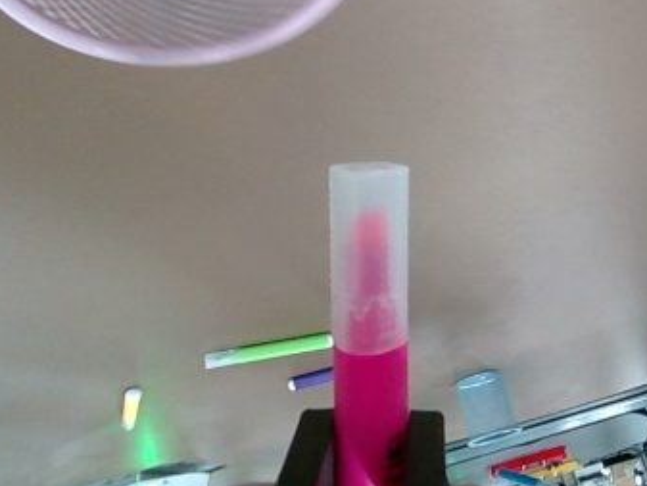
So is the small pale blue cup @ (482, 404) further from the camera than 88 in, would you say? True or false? False
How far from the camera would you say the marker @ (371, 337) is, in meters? Approx. 0.147 m
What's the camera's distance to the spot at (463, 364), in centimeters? Approx. 111.5 cm
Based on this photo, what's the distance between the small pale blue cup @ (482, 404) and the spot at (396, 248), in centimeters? Approx. 125.0 cm
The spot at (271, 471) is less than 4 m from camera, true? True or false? True
